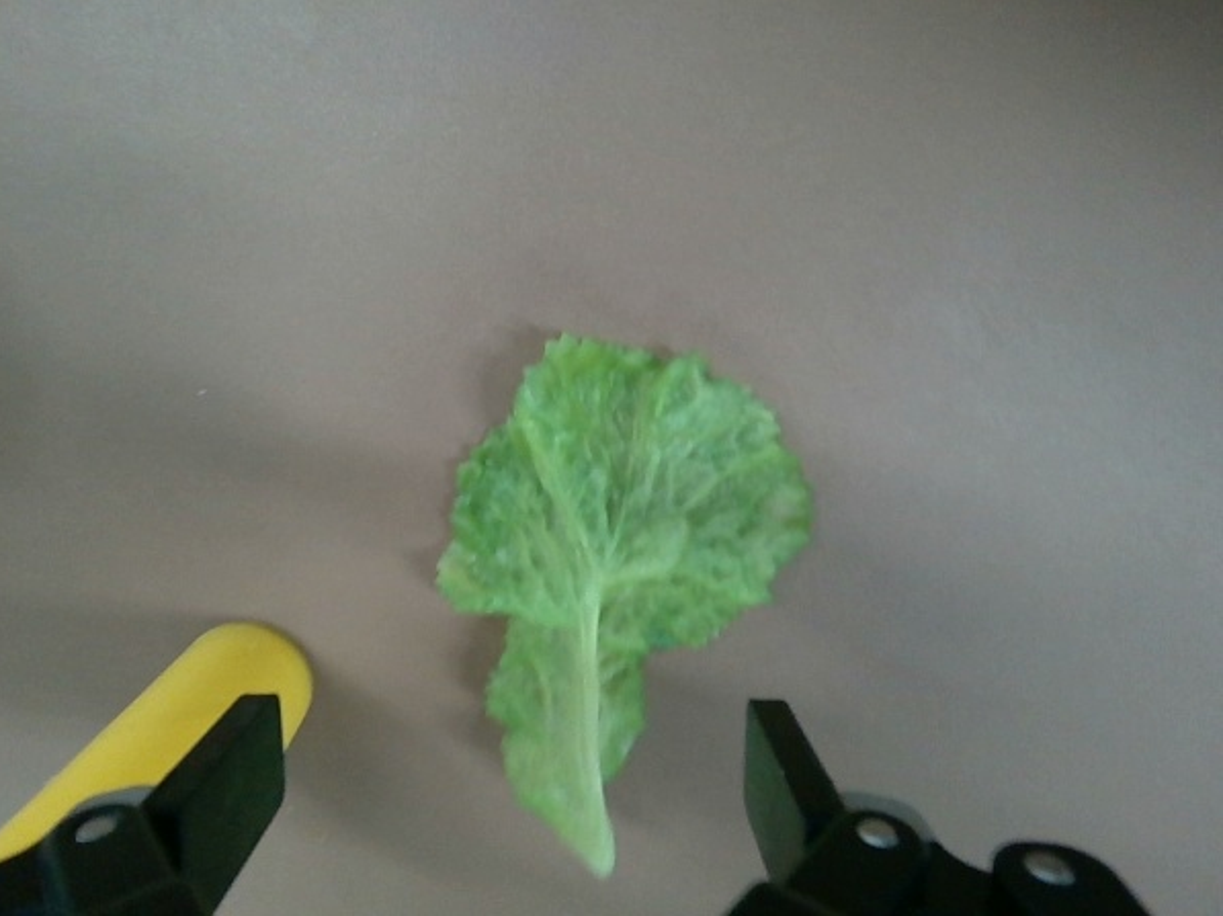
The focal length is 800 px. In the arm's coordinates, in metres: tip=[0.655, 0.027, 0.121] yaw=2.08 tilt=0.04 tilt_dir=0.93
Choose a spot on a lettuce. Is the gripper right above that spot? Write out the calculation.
Lettuce: pixel (634, 511)
Going straight down, the gripper lands at: (532, 561)
Gap right in the image ≈ 0.033 m
Gap up in the image ≈ 0.017 m
Image right, in the arm's axes = (cos(yaw), sin(yaw)) = (cos(2.08), sin(2.08)) = (-0.487, 0.873)
Image up, in the arm's axes = (-sin(yaw), cos(yaw)) = (-0.873, -0.487)
Move = gap right × image right + gap up × image up = 0.033 × (-0.487, 0.873) + 0.017 × (-0.873, -0.487) = (-0.031, 0.021) m
Goal = tip + move = (0.655, 0.027) + (-0.031, 0.021) = (0.624, 0.048) m
Distance to move = √((-0.031)² + 0.021²) = 0.037 m
Lined up (within 0.02 m)? 0.037 ≥ 0.02, so no
